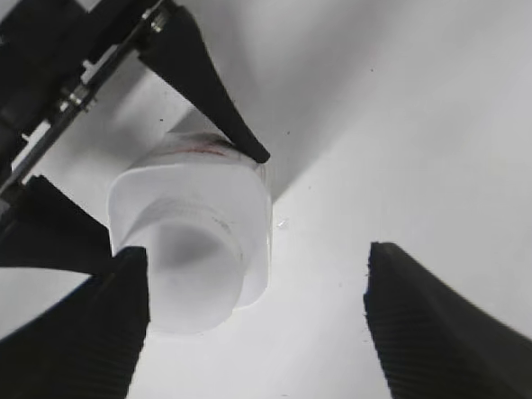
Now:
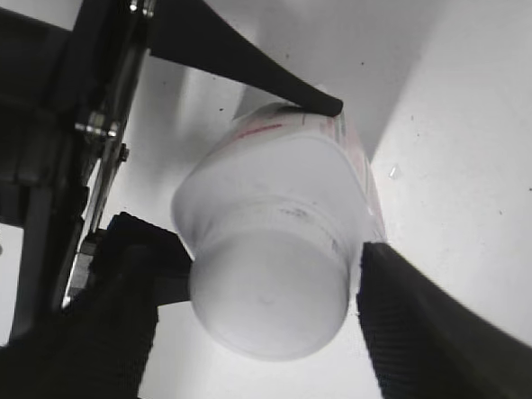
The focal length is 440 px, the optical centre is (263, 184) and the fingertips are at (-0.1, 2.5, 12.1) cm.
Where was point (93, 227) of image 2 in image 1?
[19, 179]
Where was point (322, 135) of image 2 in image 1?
[255, 174]
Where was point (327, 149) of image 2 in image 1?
[255, 186]
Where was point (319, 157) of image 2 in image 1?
[249, 187]
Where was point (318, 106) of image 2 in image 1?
[252, 151]
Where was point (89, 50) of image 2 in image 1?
[95, 33]
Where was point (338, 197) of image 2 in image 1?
[252, 223]
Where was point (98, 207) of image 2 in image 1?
[33, 163]
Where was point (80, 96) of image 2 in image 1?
[72, 68]
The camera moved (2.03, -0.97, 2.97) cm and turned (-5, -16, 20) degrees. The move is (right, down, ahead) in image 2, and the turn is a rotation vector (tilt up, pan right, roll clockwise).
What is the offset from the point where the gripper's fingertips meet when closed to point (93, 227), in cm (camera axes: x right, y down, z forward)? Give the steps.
Match in image 1: (19, 179)
Lens distortion: small
Corrected for the turn = (19, 179) rotated by (5, 16, -20) degrees = (165, 199)
Shift in x = 165 - 93 = 72 px
Pixels from centre = 165 - 263 = -98 px
Depth = (focal length * move right - pixels from centre * move ahead) / shift = (440 * 2.03 - (-98) * 2.97) / 72 = (893.2 - (-291.06)) / 72 = 1184.26 / 72 = 16.4 cm
Right of the camera = (x - centre x) * depth / focal length = (93 - 263) * 16.4 / 440 = -6.3 cm
Down from the camera = (y - centre y) * depth / focal length = (227 - 184) * 16.4 / 440 = 1.6 cm
From the fingertips = (right, down, depth) - fingertips = (-6.3, 1.6, 16.4) - (-0.1, 2.5, 12.1) = (-6.2, -0.9, 4.3) cm
Between the fingers? no
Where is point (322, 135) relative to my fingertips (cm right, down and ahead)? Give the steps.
Match in image 1: (255, 174)
Lens distortion: small
Corrected for the turn = (255, 174) rotated by (5, 16, -20) degrees = (368, 117)
Shift in x = 368 - 322 = 46 px
Pixels from centre = 368 - 263 = 105 px
Depth = (focal length * move right - pixels from centre * move ahead) / shift = (440 * 2.03 - 105 * 2.97) / 46 = (893.2 - 311.85) / 46 = 581.35 / 46 = 12.6 cm
Right of the camera = (x - centre x) * depth / focal length = (322 - 263) * 12.6 / 440 = 1.7 cm
Down from the camera = (y - centre y) * depth / focal length = (135 - 184) * 12.6 / 440 = -1.4 cm
From the fingertips = (right, down, depth) - fingertips = (1.7, -1.4, 12.6) - (-0.1, 2.5, 12.1) = (1.8, -3.9, 0.5) cm
Between the fingers? no
